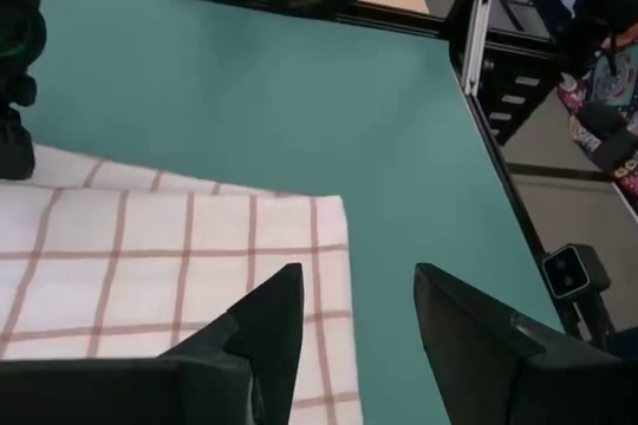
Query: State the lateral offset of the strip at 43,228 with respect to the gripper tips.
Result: Left by 0.236 m
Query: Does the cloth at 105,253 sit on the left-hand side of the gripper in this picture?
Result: Yes
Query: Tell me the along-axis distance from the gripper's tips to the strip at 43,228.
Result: 0.185 m
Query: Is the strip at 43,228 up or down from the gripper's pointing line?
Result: Down
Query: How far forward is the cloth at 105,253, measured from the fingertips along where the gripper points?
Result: 0.179 m
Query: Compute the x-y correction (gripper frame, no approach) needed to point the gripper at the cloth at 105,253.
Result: Left by 0.185 m, down by 0.076 m
